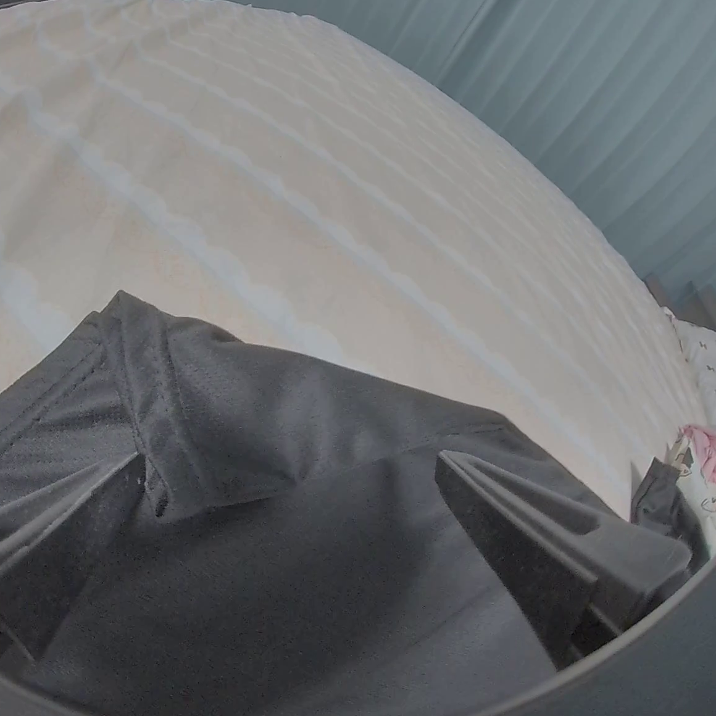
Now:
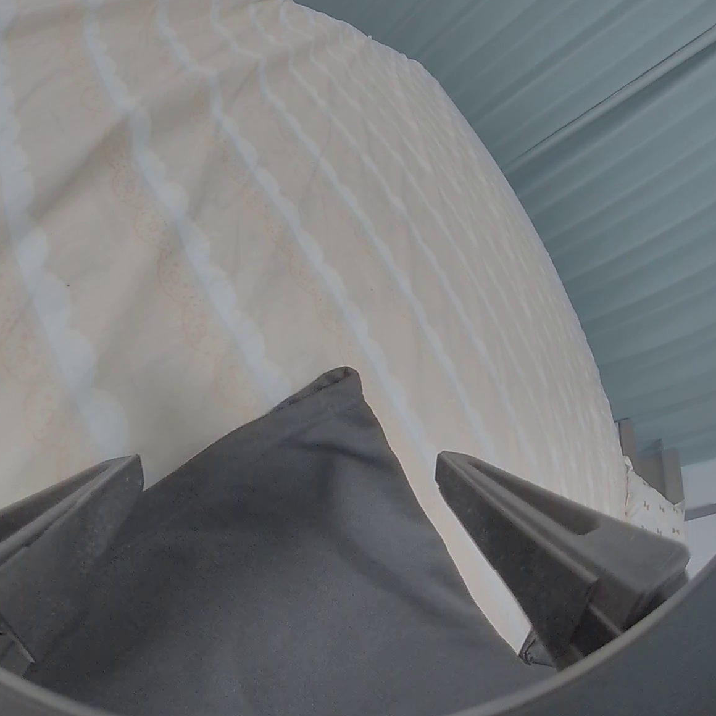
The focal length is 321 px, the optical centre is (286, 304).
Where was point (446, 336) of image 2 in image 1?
[388, 187]
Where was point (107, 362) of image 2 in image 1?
[15, 240]
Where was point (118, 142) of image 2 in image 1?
[17, 114]
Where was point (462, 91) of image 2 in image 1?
[365, 29]
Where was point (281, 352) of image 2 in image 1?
[185, 207]
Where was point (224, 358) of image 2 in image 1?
[125, 218]
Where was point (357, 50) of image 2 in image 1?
[238, 17]
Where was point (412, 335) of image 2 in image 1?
[342, 186]
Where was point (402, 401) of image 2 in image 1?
[347, 236]
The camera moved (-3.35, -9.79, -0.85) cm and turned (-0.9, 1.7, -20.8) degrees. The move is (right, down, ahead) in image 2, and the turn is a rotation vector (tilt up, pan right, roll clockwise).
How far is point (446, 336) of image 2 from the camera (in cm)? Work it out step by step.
Same point in image 1: (388, 187)
Lens distortion: too large to triangulate
Estimated depth: about 27.2 cm
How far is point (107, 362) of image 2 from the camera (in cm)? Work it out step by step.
Same point in image 1: (15, 240)
Lens distortion: too large to triangulate
Estimated depth: about 12.2 cm
